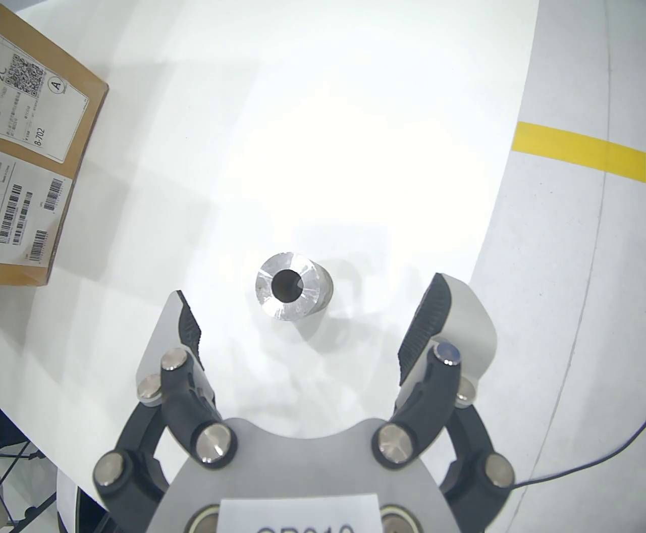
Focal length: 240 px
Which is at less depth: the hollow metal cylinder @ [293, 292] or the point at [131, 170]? The hollow metal cylinder @ [293, 292]
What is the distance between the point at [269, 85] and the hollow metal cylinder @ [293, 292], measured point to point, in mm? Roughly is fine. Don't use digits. One hundred seventy-nine millimetres
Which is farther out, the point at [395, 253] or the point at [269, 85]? The point at [269, 85]
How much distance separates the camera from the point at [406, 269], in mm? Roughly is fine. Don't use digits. One hundred sixty-two millimetres
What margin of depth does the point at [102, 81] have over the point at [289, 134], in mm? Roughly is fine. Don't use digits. Forty-nine millimetres
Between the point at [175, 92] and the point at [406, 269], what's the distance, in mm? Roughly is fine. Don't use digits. Two hundred sixty-four millimetres
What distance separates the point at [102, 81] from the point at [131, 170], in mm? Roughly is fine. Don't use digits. One hundred nineteen millimetres
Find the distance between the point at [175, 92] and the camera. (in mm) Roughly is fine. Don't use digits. Two hundred twenty-one millimetres
